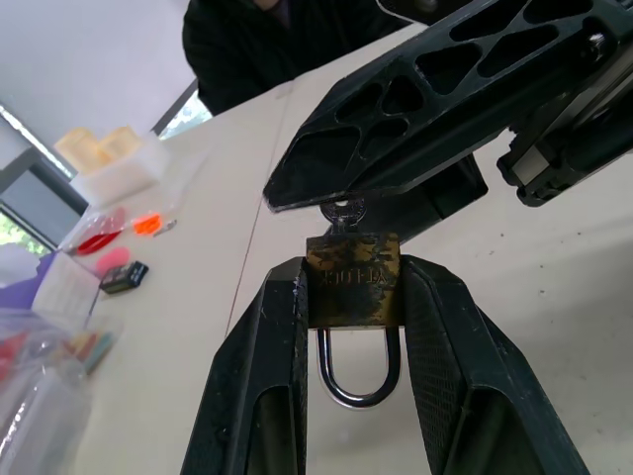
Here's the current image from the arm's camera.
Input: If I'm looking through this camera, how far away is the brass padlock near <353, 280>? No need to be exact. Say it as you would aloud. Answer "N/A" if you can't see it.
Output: Ninety-four millimetres.
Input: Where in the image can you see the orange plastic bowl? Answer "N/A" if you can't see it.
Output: N/A
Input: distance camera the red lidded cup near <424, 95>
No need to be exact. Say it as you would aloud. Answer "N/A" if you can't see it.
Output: N/A
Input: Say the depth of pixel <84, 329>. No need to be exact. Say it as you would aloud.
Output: Three hundred sixty-eight millimetres.
